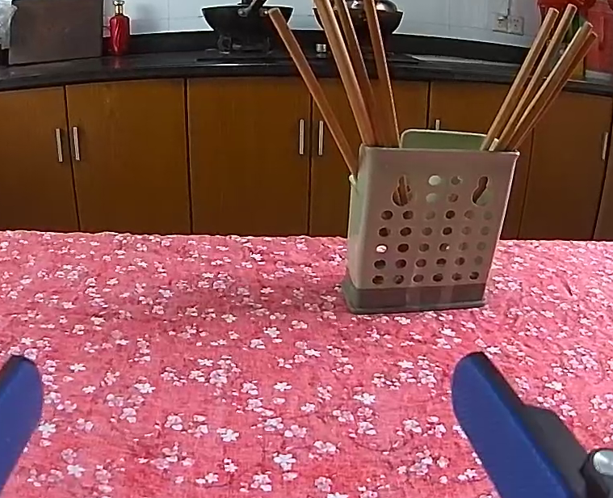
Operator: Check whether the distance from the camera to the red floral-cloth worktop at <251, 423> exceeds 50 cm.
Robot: no
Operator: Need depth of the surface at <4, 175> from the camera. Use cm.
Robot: 144 cm
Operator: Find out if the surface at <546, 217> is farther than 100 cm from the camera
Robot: yes
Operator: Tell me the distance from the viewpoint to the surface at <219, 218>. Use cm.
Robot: 160 cm
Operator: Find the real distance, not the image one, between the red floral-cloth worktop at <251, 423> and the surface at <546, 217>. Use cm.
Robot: 177 cm
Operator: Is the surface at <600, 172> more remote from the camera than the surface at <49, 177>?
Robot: yes
